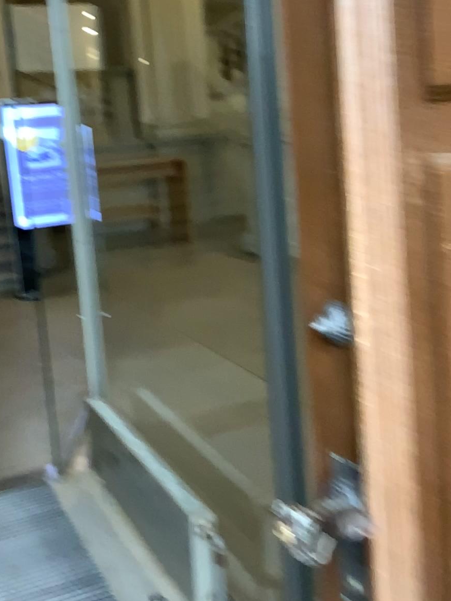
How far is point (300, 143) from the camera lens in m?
1.10

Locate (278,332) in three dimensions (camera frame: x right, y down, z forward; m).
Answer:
(0.12, 0.07, 1.94)

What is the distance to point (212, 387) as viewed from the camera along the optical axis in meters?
4.83

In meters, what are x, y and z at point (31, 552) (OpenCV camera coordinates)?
(-0.71, 0.92, 3.09)

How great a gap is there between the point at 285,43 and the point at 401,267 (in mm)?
369

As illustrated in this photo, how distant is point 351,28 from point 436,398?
1.46 feet

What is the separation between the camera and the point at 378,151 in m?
0.97

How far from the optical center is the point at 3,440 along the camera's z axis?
4.19m

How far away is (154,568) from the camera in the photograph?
2850 millimetres

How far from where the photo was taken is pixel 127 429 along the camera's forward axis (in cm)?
318

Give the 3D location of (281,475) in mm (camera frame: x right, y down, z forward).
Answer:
(132, 407, 1961)

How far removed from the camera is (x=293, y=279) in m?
1.69

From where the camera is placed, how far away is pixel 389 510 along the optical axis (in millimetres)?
1082

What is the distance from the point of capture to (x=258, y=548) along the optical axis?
8.46 ft
